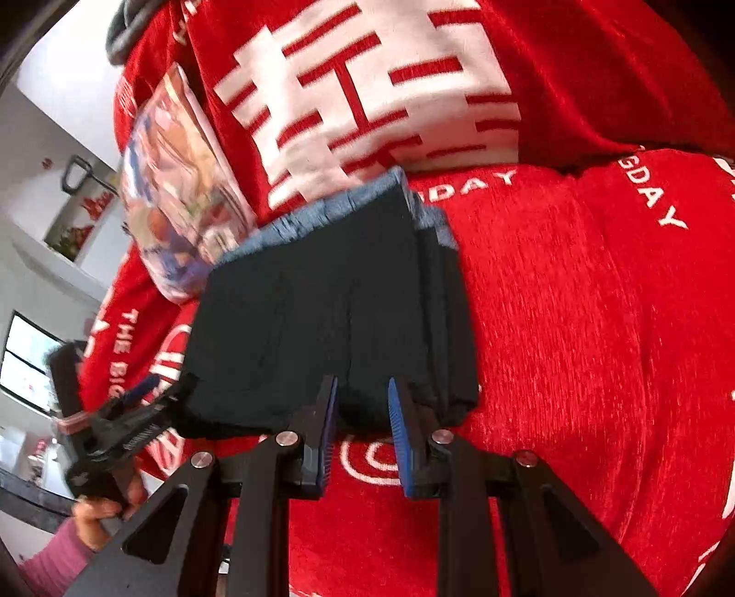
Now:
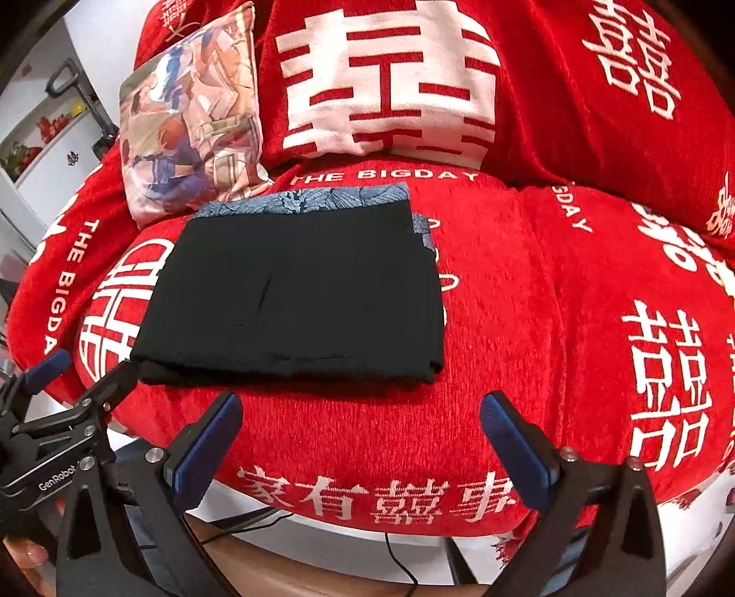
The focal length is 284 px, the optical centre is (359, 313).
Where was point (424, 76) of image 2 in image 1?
[390, 61]
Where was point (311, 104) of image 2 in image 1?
[280, 147]
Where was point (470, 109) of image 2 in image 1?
[468, 83]
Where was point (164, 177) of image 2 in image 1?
[171, 267]
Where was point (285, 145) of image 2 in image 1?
[271, 204]
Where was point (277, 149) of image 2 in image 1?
[266, 211]
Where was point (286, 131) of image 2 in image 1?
[269, 187]
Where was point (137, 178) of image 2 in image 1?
[153, 268]
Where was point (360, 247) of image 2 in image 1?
[297, 390]
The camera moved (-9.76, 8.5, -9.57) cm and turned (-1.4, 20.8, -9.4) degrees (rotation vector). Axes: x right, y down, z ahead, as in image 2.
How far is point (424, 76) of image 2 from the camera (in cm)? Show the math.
In image 1: (390, 61)
Lens distortion: too large to triangulate
Estimated depth ≈ 30.8 cm
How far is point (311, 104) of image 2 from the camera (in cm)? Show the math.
In image 1: (280, 147)
Lens distortion: too large to triangulate
Estimated depth ≈ 35.8 cm
